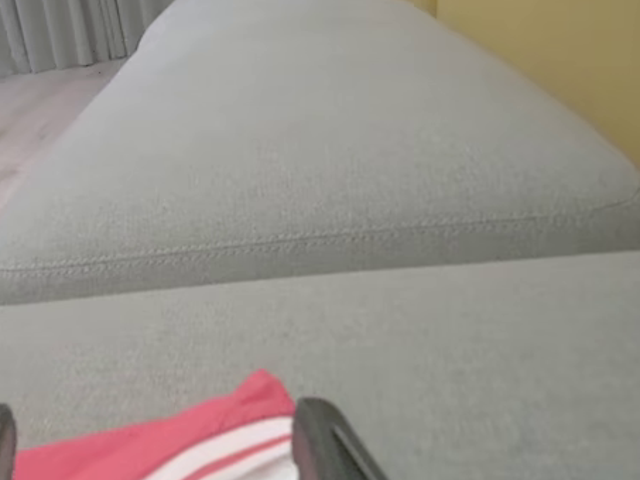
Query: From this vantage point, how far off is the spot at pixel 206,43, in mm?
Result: approx. 1124 mm
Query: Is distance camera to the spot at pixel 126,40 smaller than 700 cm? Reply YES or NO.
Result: YES
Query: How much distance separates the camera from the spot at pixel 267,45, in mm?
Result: approx. 1020 mm
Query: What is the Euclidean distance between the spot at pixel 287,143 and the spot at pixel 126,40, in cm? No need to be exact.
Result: approx. 314 cm
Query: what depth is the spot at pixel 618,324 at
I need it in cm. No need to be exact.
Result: approx. 32 cm
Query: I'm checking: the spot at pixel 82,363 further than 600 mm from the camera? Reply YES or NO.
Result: NO
